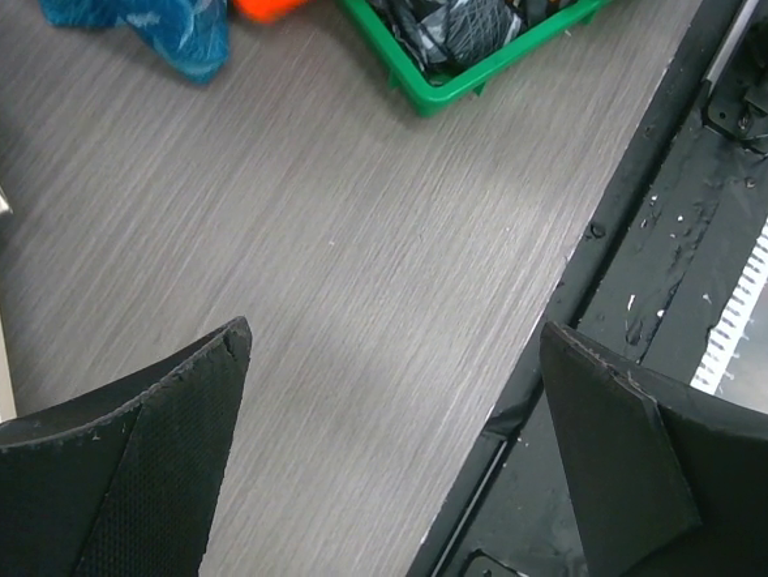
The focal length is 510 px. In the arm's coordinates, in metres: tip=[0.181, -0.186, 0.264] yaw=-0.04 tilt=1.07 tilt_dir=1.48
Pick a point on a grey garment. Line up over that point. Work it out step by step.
Grey garment: at (443, 12)
Going straight down, the gripper lands at: (376, 352)
Offset right in the picture: about 0.049 m
Offset up in the picture: about 0.254 m
Picture right, in the arm's axes = (cos(yaw), sin(yaw)) = (cos(-0.04), sin(-0.04)) = (0.999, -0.040)
Picture up, in the arm's axes = (-sin(yaw), cos(yaw)) = (0.040, 0.999)
Move = offset right * picture right + offset up * picture up = 0.049 * (0.999, -0.040) + 0.254 * (0.040, 0.999) = (0.059, 0.252) m
Target = tip + move = (0.181, -0.186) + (0.059, 0.252) = (0.240, 0.066) m
Distance to move = sqrt(0.059^2 + 0.252^2) = 0.259 m
Already lined up (within 0.02 m)? 0.259 >= 0.02, so no
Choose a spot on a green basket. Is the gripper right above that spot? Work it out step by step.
Green basket: at (429, 97)
Going straight down, the gripper lands at: (376, 352)
Offset right in the picture: about 0.036 m
Offset up in the picture: about 0.179 m
Picture right, in the arm's axes = (cos(yaw), sin(yaw)) = (cos(-0.04), sin(-0.04)) = (0.999, -0.040)
Picture up, in the arm's axes = (-sin(yaw), cos(yaw)) = (0.040, 0.999)
Move = offset right * picture right + offset up * picture up = 0.036 * (0.999, -0.040) + 0.179 * (0.040, 0.999) = (0.043, 0.177) m
Target = tip + move = (0.181, -0.186) + (0.043, 0.177) = (0.224, -0.009) m
Distance to move = sqrt(0.043^2 + 0.177^2) = 0.182 m
Lined up (within 0.02 m)? 0.182 >= 0.02, so no
